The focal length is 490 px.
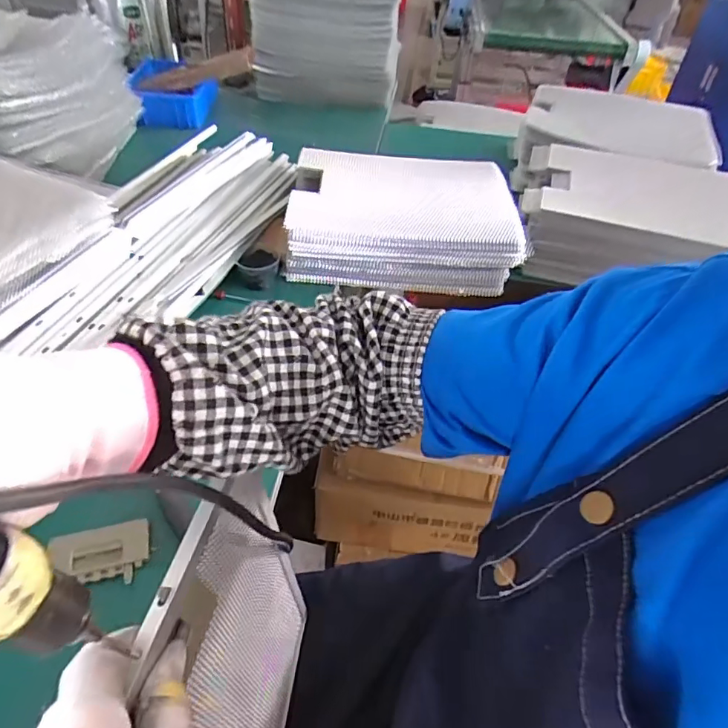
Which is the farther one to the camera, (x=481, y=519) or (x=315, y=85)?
(x=315, y=85)

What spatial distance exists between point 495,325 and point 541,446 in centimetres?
7.6

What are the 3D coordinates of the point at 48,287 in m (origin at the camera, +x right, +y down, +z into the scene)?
(-0.352, -0.085, 0.551)

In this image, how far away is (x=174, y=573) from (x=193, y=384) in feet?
0.364

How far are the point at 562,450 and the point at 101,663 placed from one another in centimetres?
23.9

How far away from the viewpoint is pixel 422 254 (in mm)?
712

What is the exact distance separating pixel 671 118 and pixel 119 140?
3.383 ft

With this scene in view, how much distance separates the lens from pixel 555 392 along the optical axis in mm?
263

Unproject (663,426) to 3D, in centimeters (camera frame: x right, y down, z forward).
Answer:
(13.5, 2.8, 22.2)

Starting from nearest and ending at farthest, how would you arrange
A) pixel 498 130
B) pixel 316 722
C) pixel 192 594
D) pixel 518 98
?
pixel 192 594
pixel 316 722
pixel 498 130
pixel 518 98

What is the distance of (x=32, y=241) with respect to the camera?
0.527 meters

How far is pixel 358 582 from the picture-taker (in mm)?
565

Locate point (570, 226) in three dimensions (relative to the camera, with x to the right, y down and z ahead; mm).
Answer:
(296, -198, 709)

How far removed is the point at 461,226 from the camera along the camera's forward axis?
0.698 meters

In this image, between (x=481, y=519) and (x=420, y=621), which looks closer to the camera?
(x=420, y=621)

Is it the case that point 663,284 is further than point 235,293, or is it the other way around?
point 235,293

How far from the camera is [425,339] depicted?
322mm

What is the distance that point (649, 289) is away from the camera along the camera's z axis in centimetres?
24.1

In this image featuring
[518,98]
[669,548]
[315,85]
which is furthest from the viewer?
[518,98]

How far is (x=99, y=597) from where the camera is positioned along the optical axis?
424mm

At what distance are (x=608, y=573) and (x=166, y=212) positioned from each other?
2.207 ft

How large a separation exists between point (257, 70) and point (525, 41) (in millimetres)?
959

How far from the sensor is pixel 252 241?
0.742 metres
